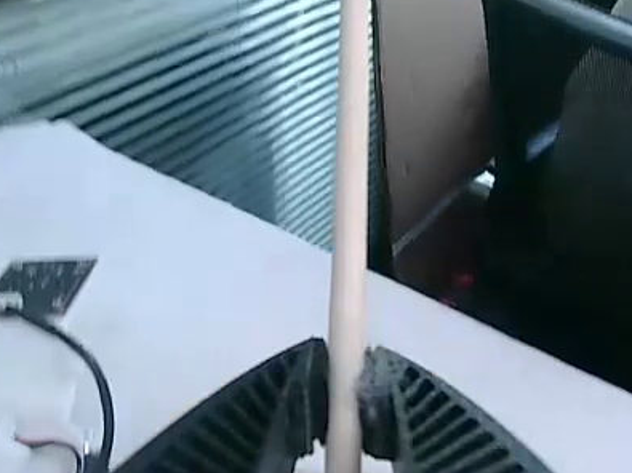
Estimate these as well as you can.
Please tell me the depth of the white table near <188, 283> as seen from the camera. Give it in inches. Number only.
23.3
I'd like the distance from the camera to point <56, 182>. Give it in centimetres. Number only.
69.7
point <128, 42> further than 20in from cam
yes
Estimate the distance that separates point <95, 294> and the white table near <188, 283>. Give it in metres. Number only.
0.071
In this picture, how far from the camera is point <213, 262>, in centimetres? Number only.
61.2
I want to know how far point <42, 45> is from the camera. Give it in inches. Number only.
32.7
